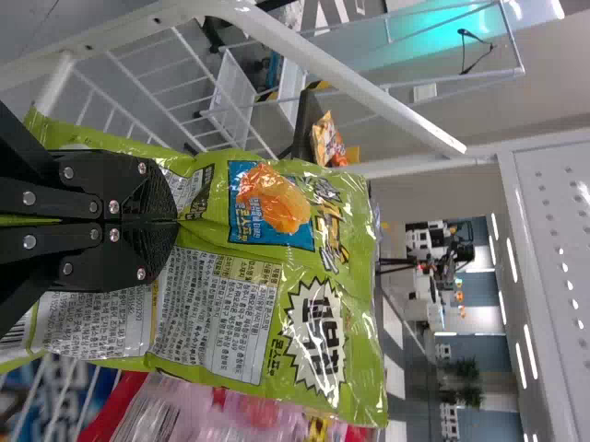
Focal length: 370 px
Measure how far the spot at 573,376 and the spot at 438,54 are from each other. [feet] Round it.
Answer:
approx 7 ft
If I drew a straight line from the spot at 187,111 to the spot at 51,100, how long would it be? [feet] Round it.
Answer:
Roughly 6 ft in a straight line.
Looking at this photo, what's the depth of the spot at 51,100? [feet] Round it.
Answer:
About 1 ft from the camera.
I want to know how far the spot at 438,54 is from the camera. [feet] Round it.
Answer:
The spot at 438,54 sits about 7 ft away.
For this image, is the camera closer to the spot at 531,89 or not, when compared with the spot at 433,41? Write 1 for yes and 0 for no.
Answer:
1
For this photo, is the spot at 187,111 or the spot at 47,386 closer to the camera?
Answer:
the spot at 47,386
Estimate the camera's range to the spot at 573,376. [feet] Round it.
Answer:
That's 1 ft.
